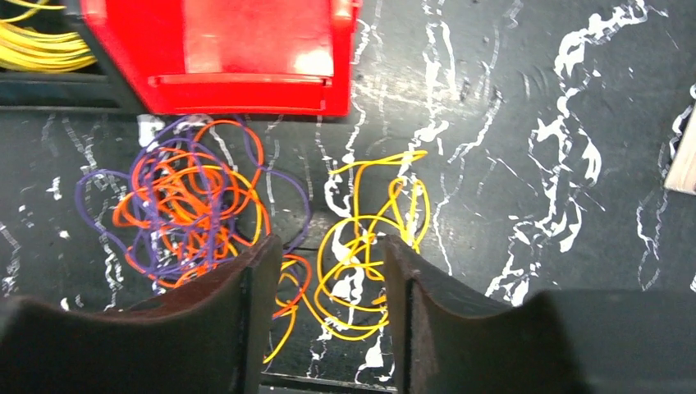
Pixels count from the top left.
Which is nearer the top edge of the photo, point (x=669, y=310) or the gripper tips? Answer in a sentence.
The gripper tips are closer to the top edge than point (x=669, y=310).

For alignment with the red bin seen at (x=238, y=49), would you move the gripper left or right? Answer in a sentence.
The red bin seen at (x=238, y=49) lies to the gripper's left.

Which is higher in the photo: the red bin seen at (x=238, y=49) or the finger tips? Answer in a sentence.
In the photo, the red bin seen at (x=238, y=49) appears higher than the finger tips.

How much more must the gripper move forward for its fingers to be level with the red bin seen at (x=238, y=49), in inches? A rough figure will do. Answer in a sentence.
In the pointing direction, the distance still to close between the jaws and the red bin seen at (x=238, y=49) is 6 in.

